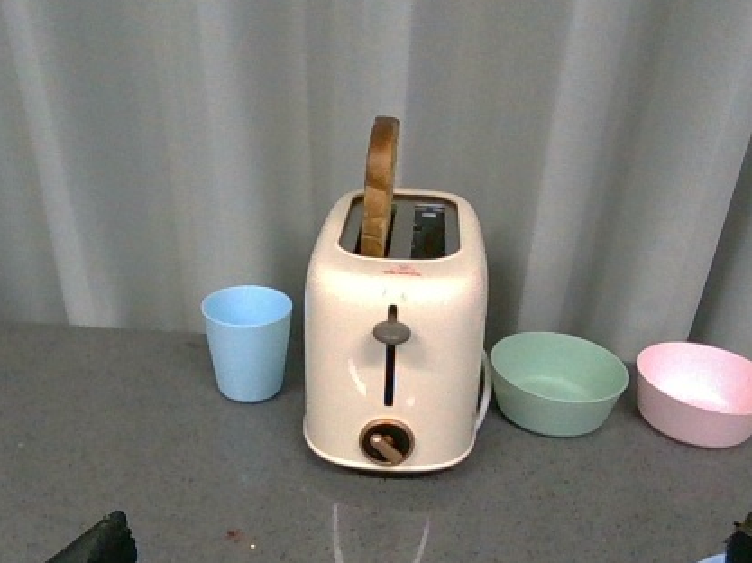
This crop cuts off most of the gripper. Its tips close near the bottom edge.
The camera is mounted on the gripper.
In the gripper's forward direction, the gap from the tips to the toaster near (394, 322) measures 0.351 m.
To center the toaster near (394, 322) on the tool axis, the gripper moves 0.011 m right and 0.128 m down.
